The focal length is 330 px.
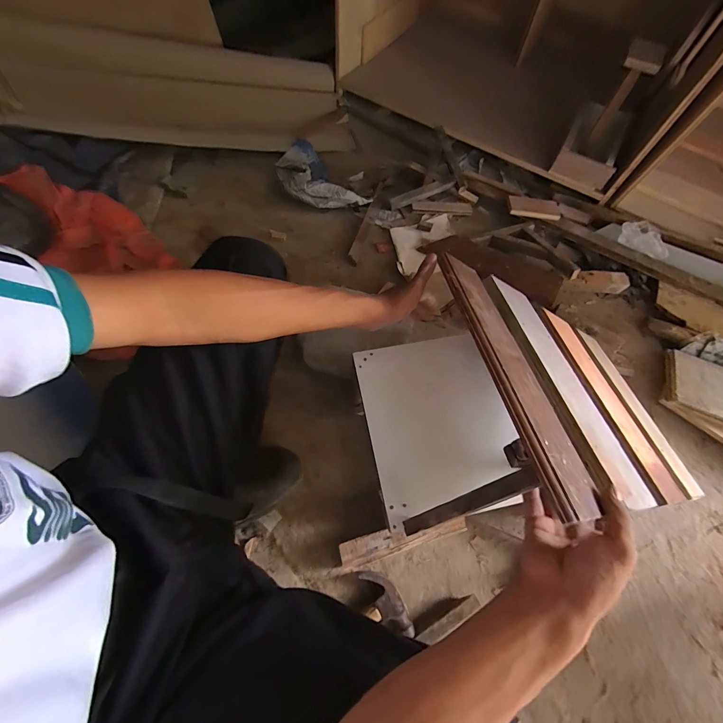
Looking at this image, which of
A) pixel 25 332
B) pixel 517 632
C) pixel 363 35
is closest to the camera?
pixel 25 332

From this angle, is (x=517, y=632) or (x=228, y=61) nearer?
(x=517, y=632)

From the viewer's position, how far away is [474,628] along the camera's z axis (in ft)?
0.932

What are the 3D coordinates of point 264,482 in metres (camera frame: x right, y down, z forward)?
(-0.173, 0.214, 0.583)

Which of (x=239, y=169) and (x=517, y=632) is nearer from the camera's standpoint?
(x=517, y=632)

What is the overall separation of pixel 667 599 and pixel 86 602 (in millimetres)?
898

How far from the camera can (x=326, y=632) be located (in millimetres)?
370

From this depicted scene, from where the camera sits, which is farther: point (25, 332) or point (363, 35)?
point (363, 35)

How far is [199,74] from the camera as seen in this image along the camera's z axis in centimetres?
90.9

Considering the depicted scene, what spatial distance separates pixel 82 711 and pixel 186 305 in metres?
0.347

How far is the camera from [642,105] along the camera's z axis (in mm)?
1048

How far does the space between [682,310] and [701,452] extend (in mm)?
351

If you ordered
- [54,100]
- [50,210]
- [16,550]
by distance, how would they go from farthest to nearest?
[54,100]
[50,210]
[16,550]

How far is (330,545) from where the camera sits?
2.042 ft

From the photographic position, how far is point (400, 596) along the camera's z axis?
58.2 centimetres

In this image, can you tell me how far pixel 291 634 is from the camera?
0.369 metres

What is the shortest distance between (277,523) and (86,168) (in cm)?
99.0

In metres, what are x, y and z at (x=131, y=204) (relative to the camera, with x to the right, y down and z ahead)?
(-0.638, -0.436, 0.911)

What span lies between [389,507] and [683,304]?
92.9 centimetres

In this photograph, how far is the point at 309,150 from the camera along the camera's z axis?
1.003 m

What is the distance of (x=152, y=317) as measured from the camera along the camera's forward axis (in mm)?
285

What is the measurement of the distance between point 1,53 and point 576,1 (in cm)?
167.1

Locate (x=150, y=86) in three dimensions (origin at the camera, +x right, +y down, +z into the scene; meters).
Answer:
(-0.579, -0.753, 0.899)
